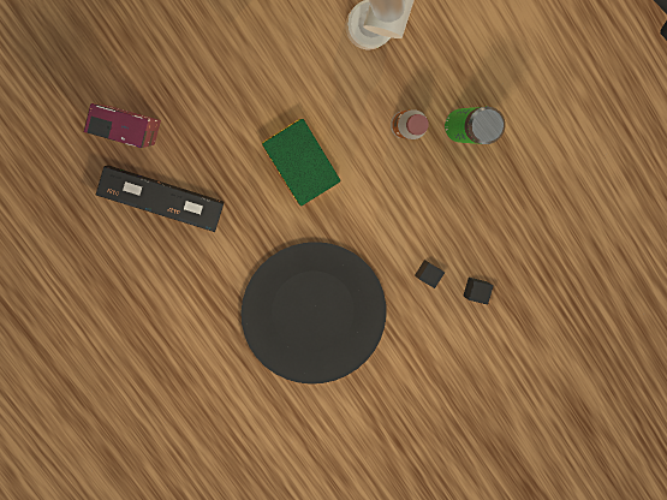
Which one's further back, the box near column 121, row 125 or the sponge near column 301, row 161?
the sponge
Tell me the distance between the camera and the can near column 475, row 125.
approximately 111.7 centimeters
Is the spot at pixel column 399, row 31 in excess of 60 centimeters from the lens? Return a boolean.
true
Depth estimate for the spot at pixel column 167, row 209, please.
approximately 117.3 centimeters
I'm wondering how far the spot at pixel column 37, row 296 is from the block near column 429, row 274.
approximately 62.8 centimeters
